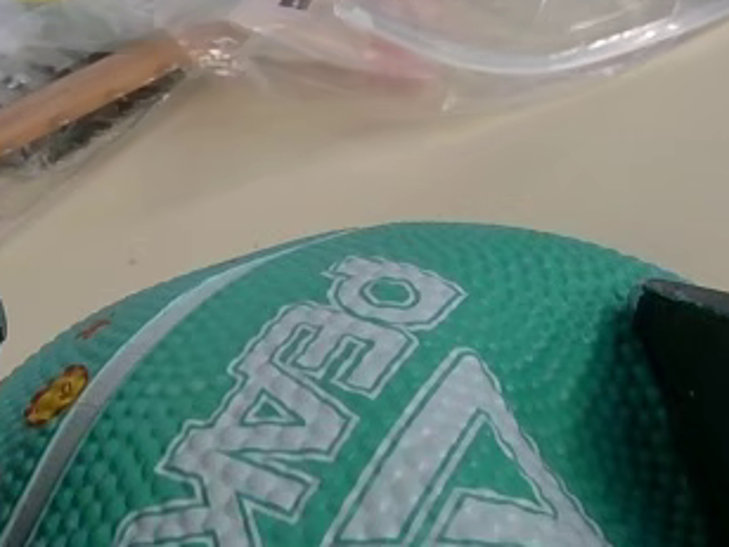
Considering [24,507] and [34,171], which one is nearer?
[24,507]

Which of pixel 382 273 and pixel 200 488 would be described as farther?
pixel 382 273

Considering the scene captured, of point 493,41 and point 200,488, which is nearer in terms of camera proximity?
point 200,488

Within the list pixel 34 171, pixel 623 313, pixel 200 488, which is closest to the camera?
pixel 200 488

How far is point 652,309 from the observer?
10.4 cm

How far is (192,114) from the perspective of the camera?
471 mm

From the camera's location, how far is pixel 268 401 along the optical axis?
0.299 feet

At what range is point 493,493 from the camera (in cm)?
8.4

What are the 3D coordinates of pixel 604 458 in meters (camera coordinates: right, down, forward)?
(0.023, 0.018, 0.094)

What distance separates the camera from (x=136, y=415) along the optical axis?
3.68 inches

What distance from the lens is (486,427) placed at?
9.0cm

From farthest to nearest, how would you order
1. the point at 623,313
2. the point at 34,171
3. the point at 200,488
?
the point at 34,171 > the point at 623,313 > the point at 200,488

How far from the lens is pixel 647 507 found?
0.302 feet

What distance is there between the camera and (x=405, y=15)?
0.497 metres

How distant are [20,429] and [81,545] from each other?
0.022 metres

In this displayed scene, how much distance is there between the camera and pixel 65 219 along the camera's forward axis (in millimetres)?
400

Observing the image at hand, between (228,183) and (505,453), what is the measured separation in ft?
1.137

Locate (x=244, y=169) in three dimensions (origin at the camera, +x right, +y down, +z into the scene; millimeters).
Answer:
(-56, -48, 430)

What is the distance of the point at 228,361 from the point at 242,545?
2.4cm

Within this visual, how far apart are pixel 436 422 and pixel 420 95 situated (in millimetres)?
374

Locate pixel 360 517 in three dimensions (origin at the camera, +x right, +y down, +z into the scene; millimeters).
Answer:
(-1, 20, 80)

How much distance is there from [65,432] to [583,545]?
0.169 ft

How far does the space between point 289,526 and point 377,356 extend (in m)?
0.023
